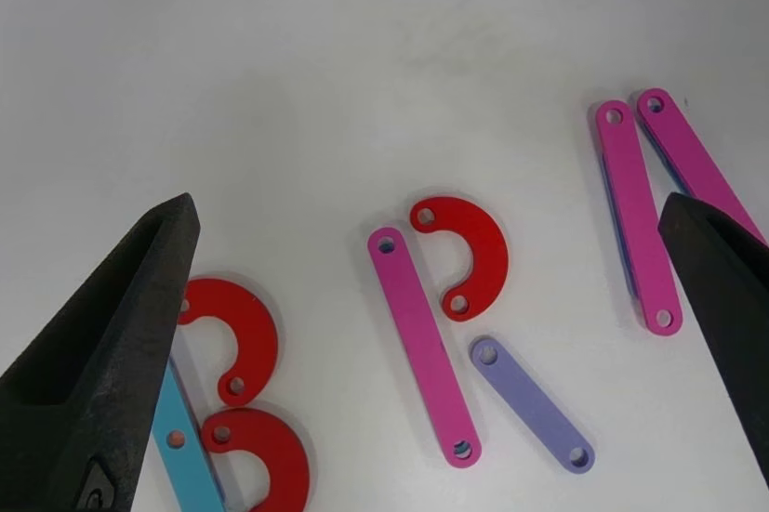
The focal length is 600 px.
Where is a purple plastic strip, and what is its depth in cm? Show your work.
Position in the image: (514, 385)
Edge pixels: (475, 341), (588, 469)
Span in pixels = √((588 - 475)² + (469 - 341)²) = 171 px
True span ≈ 9.0 cm
Distance from the camera = focal length × true span / span in pixels = 600 × 9.0 / 171 = 31.6 cm
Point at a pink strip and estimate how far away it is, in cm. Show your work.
Position in the image: (406, 299)
Edge pixels: (381, 229), (468, 465)
Span in pixels = √((468 - 381)² + (465 - 229)²) = 252 px
True span ≈ 13.1 cm
Distance from the camera = focal length × true span / span in pixels = 600 × 13.1 / 252 = 31.2 cm
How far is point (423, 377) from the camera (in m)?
0.310
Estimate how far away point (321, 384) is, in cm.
31.8
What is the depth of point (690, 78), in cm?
34.5
